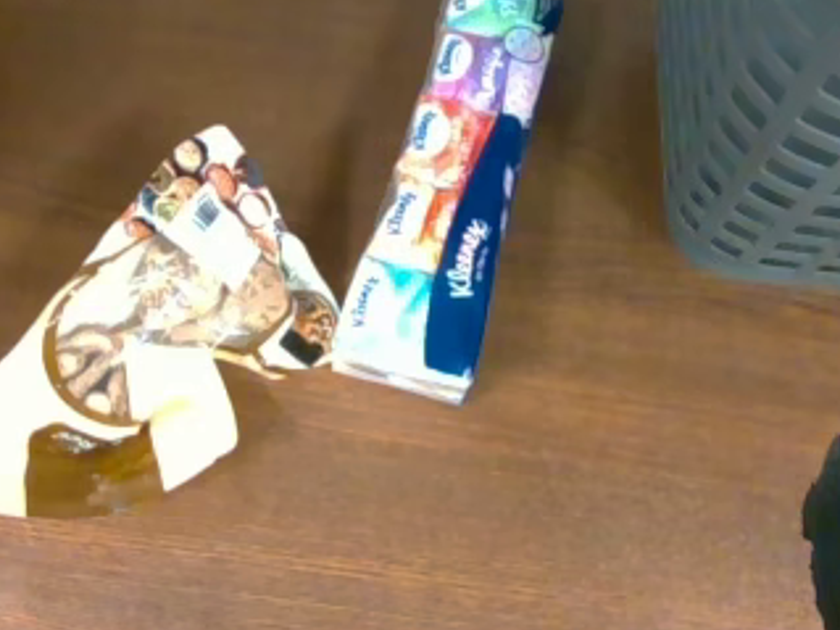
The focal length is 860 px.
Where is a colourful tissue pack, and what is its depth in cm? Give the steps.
Location: (417, 299)
Opposite edges: (396, 170), (509, 198)
Size in pixels = √((509 − 396)² + (198 − 170)²) = 116 px
True size ≈ 6.4 cm
Depth = focal length × true size ÷ size in pixels = 860 × 6.4 ÷ 116 = 47.4 cm
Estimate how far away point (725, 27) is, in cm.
38.0
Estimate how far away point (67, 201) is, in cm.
53.4
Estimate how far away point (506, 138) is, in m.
0.49
